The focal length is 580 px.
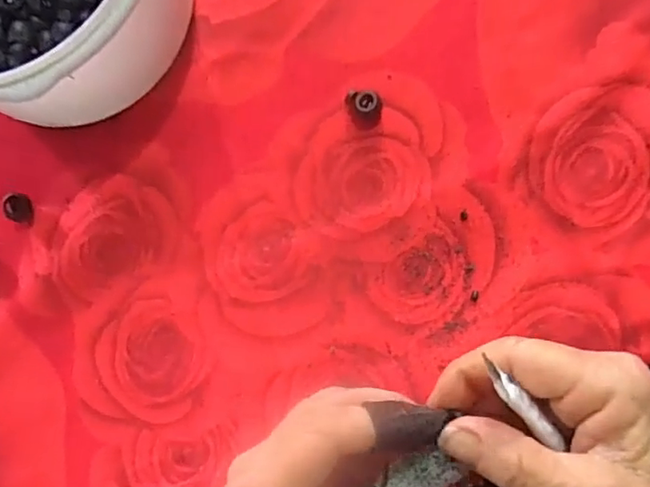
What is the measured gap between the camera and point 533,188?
0.29m

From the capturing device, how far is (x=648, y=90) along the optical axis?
280 mm

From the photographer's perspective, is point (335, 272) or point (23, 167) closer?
point (335, 272)

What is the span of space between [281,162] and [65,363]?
160mm

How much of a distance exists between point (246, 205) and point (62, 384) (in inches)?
5.46

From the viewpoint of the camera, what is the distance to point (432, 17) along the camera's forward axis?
313 mm

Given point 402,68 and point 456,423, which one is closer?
point 456,423

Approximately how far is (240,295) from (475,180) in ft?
0.45

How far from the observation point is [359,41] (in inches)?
12.58

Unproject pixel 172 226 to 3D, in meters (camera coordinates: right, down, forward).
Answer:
(-0.084, -0.009, 0.320)

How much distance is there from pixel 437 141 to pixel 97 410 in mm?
230

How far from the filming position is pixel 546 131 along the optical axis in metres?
0.29

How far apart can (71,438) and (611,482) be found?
0.26 meters

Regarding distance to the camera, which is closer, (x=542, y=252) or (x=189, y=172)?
(x=542, y=252)

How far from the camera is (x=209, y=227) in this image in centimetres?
31.7

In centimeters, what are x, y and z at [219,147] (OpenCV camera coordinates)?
(-5.8, -5.2, 32.3)

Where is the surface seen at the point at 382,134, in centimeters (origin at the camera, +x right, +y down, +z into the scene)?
(3.1, -5.8, 31.0)

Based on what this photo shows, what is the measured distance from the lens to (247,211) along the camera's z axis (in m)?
0.32

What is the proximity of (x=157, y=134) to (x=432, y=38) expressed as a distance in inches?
6.24

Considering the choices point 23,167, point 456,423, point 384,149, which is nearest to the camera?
point 456,423

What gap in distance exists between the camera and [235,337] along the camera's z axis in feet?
0.99

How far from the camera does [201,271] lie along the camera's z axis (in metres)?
0.31

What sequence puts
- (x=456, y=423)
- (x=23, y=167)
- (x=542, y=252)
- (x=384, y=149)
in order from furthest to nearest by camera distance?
(x=23, y=167), (x=384, y=149), (x=542, y=252), (x=456, y=423)
